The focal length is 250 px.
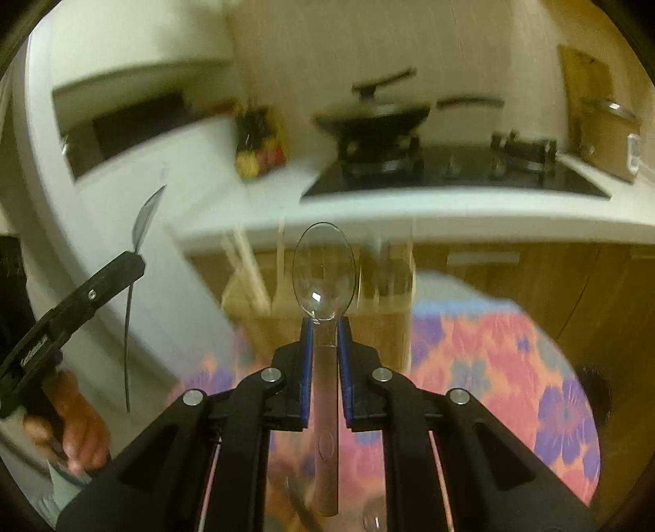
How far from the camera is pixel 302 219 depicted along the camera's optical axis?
43.1cm

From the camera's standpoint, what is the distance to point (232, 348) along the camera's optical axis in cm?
37.3

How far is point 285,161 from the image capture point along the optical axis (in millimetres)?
883

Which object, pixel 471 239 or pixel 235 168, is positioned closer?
pixel 471 239

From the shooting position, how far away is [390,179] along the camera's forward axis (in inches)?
19.54

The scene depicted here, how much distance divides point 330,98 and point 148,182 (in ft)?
2.23

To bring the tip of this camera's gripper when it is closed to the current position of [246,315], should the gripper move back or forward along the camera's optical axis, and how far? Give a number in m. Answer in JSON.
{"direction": "forward", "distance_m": 0.104}

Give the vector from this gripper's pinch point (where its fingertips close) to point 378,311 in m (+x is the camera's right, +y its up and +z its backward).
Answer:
(0.041, 0.000, -0.069)

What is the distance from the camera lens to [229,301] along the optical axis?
0.24 meters

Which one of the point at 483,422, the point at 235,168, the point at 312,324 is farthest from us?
the point at 235,168

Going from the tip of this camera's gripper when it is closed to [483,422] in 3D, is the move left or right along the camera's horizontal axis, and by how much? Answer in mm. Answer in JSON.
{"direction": "right", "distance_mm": 44}

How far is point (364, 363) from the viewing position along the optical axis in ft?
0.28

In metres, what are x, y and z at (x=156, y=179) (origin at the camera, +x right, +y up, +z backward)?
(-0.433, 0.221, -0.508)

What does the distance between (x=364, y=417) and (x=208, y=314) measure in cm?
73.4

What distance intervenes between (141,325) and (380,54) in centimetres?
108.5

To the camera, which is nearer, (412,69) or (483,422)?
(483,422)

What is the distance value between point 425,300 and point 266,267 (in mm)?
240

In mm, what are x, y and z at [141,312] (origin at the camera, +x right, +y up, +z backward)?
(-441, -110, -472)

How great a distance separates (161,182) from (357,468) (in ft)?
2.32

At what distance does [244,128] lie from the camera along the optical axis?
71.5 cm

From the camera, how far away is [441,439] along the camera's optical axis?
0.06 metres

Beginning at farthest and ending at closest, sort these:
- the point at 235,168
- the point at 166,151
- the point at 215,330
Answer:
the point at 235,168 > the point at 215,330 > the point at 166,151

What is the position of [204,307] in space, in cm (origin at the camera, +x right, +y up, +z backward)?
(-36.1, -12.3, -67.9)

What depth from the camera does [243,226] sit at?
1.574ft

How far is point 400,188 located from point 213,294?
0.58m

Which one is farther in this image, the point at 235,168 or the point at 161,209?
the point at 235,168

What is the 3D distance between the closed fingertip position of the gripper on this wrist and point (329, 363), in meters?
0.02
